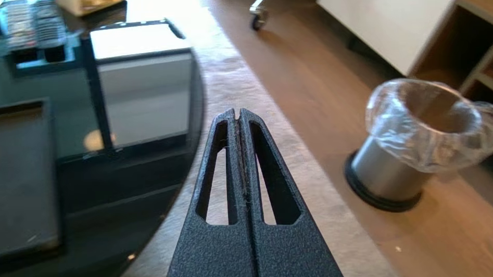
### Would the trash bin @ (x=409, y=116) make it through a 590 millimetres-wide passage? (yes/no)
yes

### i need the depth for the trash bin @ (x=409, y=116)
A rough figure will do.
approximately 786 millimetres

